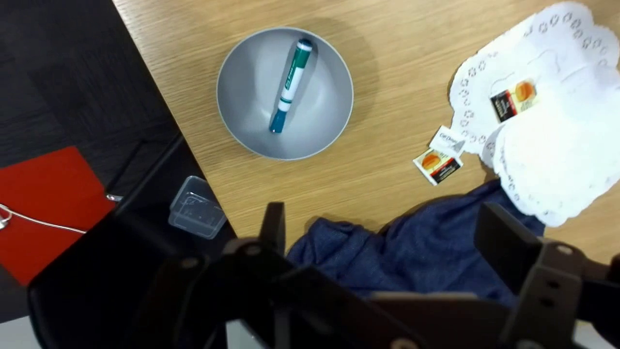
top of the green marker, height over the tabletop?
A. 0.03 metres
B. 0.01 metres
A. 0.03 metres
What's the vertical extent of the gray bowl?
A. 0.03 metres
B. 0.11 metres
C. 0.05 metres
C. 0.05 metres
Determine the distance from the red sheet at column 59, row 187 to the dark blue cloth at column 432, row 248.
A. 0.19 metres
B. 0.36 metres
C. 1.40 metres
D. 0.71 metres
C. 1.40 metres
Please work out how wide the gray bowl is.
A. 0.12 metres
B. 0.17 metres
B. 0.17 metres
